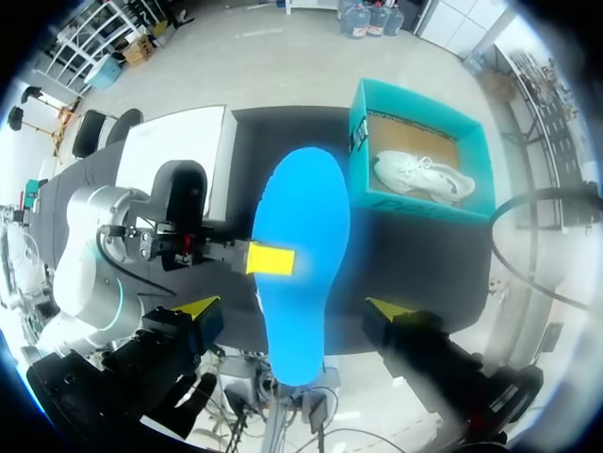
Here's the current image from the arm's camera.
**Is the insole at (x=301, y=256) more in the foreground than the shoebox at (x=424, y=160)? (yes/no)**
yes

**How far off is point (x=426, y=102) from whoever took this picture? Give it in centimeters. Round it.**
35 cm, roughly.

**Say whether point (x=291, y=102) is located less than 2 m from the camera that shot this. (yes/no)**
yes

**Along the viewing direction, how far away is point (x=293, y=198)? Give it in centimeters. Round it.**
It's about 18 cm away.

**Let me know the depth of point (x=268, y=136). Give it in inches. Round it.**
Depth: 20 in.

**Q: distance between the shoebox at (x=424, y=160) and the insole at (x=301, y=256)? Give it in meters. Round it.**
About 0.40 m apart.

